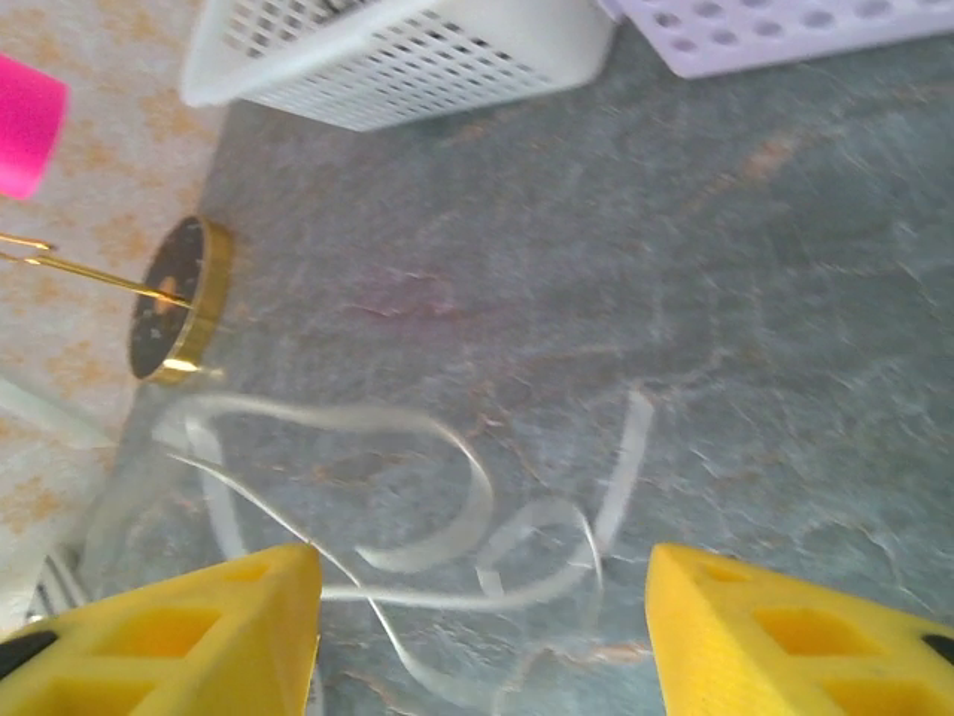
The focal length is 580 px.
left or right from the fingertips to the white basket at <376, 41>: left
the white basket at <376, 41> approach depth from the gripper tips: 0.164 metres
Wrist image vertical direction from the tool axis for the white basket at <376, 41>: up
